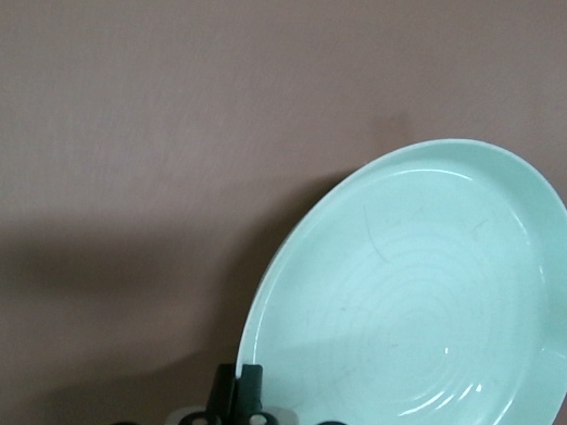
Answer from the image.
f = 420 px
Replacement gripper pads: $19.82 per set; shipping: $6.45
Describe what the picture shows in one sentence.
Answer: A pale mint-green plate sits against a plain brownish surface, with part of a black gripper at the bottom edge and soft shadows to the left.
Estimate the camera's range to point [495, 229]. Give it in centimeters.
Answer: Point [495, 229] lies at roughly 18.9 centimetres from the camera.
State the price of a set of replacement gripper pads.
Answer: $19.82 per set
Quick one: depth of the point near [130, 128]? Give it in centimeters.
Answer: Along the camera's viewing axis, the point near [130, 128] is 16.7 centimetres out.
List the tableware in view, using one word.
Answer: Plate
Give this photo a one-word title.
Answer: Plate
